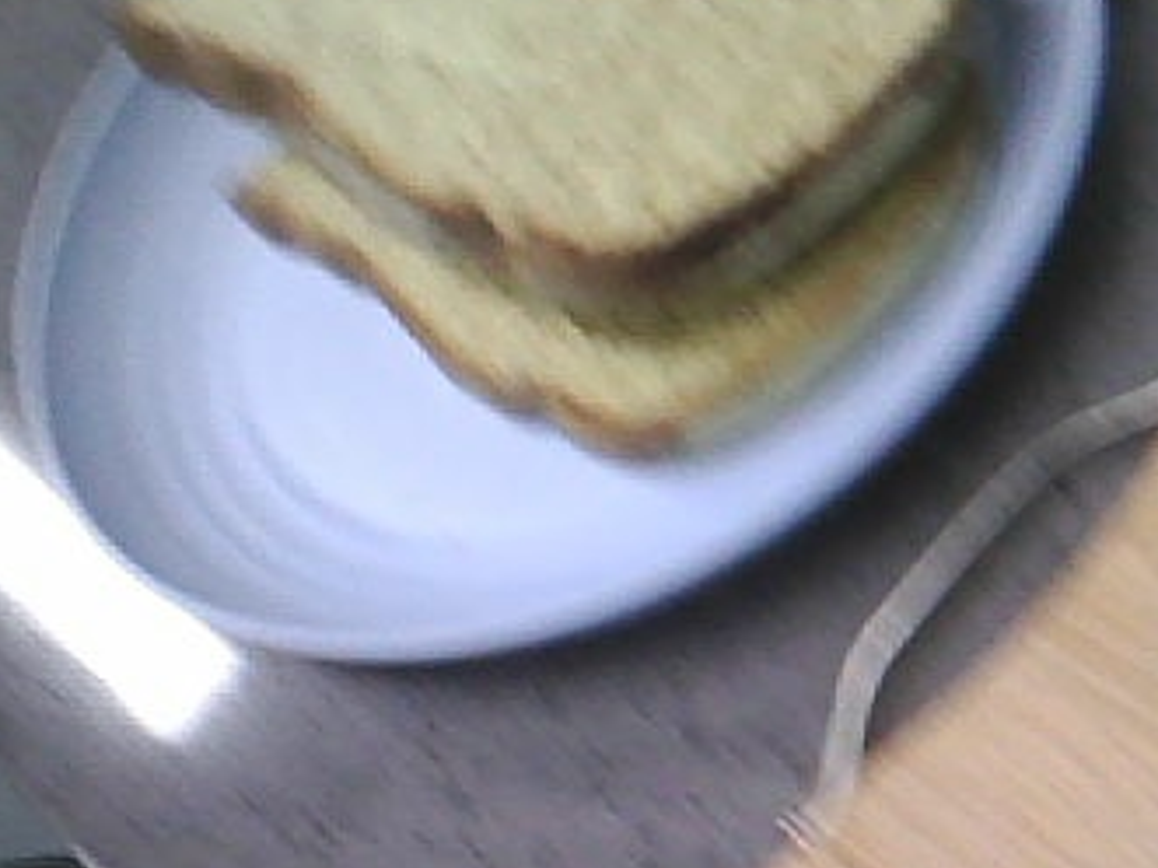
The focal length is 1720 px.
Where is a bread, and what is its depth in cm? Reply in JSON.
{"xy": [568, 85], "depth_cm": 30.0}
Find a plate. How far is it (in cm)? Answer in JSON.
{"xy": [236, 414], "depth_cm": 37.2}
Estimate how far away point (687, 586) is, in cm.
30.2
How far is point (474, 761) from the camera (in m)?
0.326
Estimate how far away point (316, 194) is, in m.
0.360
